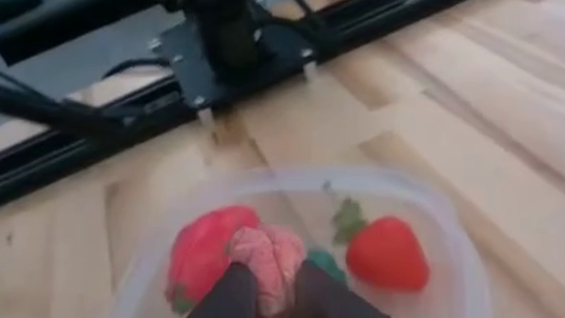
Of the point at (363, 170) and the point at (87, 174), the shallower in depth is the point at (363, 170).
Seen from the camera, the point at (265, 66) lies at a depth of 43.9cm.
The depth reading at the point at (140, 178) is 39.0cm.
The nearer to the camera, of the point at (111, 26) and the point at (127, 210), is the point at (127, 210).
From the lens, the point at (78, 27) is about 69.1cm away.
